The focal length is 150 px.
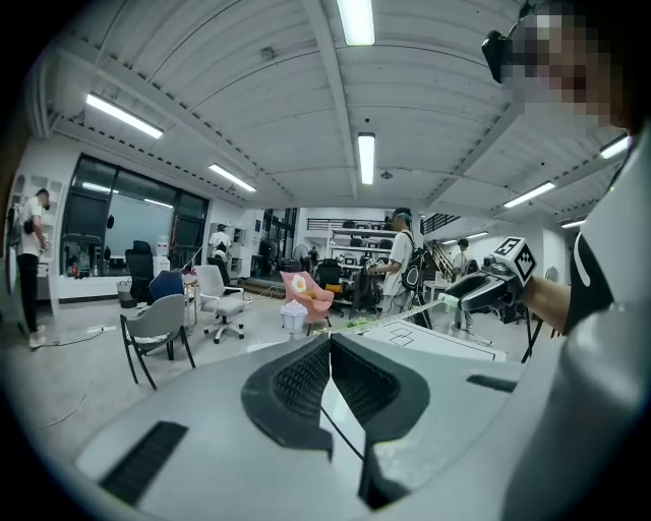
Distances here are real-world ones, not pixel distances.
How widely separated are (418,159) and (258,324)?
12.556 feet

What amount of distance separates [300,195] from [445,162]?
3639mm

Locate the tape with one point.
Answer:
[393, 317]

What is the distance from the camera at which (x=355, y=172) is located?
266.6cm

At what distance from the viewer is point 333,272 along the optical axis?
3.445 meters

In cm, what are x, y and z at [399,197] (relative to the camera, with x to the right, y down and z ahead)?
(192.0, -162.5, 372.3)

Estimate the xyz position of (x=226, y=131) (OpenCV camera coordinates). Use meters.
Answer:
(-1.567, -1.981, 1.723)

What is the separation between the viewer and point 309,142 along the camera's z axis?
6.944ft

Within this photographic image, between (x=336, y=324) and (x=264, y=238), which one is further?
(x=264, y=238)

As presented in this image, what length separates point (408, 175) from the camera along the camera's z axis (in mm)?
2652

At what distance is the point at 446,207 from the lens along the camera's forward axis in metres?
3.437

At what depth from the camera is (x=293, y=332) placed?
1.325ft

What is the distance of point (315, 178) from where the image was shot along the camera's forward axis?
328.0 cm

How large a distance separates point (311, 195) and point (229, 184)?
2.367 metres

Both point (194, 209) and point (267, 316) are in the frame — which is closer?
point (267, 316)

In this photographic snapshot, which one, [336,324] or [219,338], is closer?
[219,338]

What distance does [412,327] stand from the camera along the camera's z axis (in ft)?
2.381

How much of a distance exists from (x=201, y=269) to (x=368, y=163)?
107.21 inches
